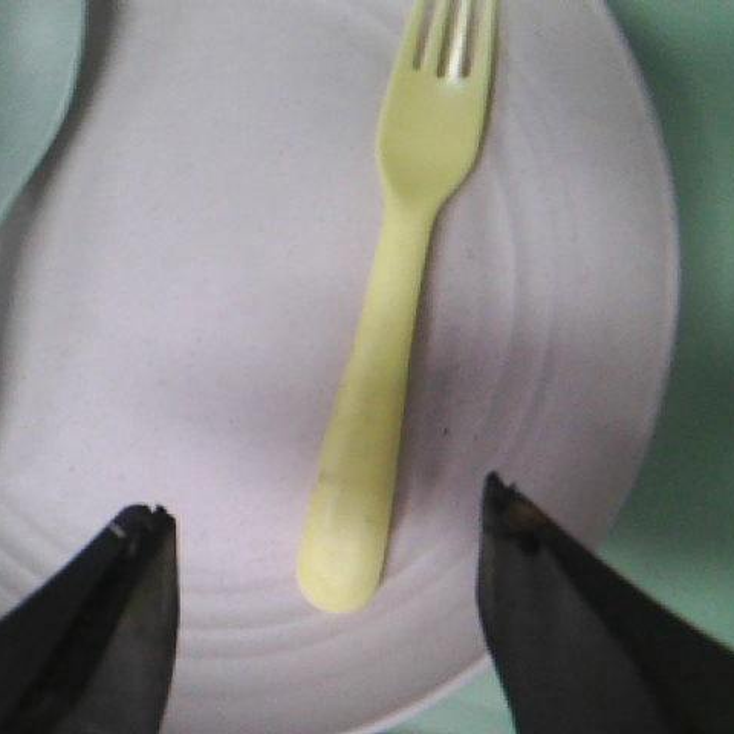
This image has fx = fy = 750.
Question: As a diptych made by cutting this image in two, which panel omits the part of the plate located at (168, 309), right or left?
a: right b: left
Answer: a

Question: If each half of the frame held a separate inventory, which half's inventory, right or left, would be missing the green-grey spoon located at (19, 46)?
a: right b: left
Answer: a

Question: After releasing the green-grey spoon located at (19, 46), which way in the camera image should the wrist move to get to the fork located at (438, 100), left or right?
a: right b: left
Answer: a

